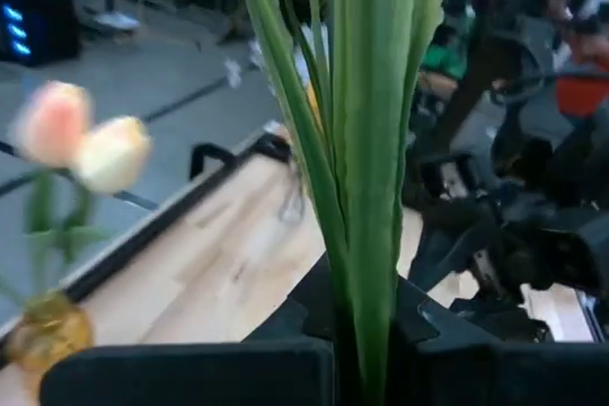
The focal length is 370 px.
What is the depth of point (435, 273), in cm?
26.3
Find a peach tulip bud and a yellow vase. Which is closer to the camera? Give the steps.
Peach tulip bud: pixel (112, 153), depth: about 19.3 cm
Yellow vase: pixel (52, 334), depth: about 31.1 cm
Comparison: 19.3 < 31.1
Closer to the camera: peach tulip bud
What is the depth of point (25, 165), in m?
1.97
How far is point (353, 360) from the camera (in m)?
0.07
